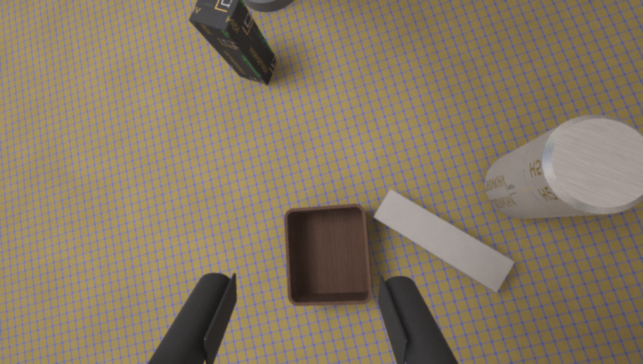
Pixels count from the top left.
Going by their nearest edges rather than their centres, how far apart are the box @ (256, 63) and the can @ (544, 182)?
26.4 centimetres

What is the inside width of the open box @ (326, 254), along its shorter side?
7.4 centimetres

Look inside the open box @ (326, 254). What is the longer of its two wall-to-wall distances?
8.6 centimetres

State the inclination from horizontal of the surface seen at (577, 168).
0°

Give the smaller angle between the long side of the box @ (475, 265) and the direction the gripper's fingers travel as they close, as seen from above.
31°

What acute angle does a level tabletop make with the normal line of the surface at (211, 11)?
90°

